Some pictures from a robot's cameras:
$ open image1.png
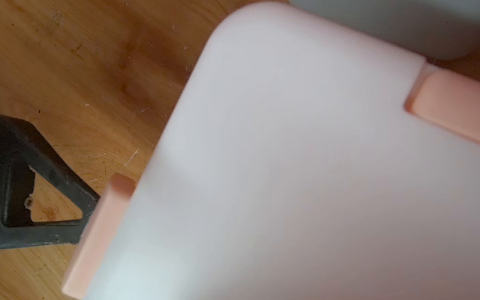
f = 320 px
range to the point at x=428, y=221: 0.09 m
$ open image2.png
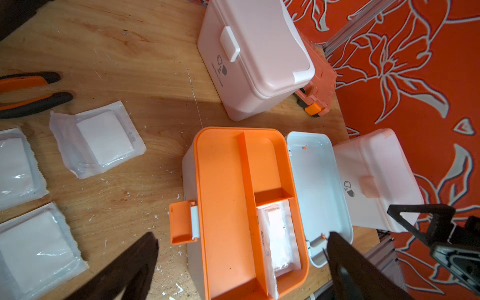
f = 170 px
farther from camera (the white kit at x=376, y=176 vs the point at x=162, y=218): the white kit at x=376, y=176
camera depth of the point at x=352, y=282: 0.08 m
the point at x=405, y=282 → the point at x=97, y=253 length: 0.88 m
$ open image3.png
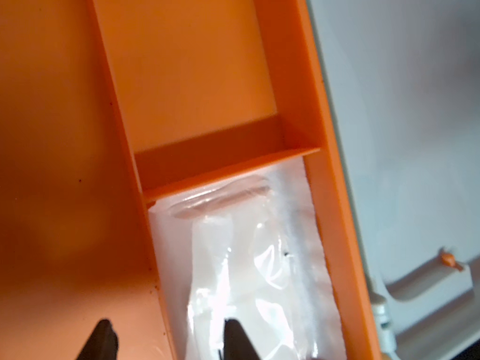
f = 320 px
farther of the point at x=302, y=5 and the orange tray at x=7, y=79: the point at x=302, y=5
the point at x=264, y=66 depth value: 0.15 m
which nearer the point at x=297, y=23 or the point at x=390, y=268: the point at x=297, y=23
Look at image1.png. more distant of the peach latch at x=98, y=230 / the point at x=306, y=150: the peach latch at x=98, y=230
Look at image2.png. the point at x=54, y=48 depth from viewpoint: 0.27 m
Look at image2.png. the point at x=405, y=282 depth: 0.57 m
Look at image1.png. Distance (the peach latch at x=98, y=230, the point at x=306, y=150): 0.08 m
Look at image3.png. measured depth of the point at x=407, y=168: 0.20 m
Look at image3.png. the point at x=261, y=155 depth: 0.15 m
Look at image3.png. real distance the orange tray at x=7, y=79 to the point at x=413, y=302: 0.22 m
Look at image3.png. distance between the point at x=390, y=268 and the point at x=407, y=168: 0.05 m
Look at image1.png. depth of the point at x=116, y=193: 0.12 m
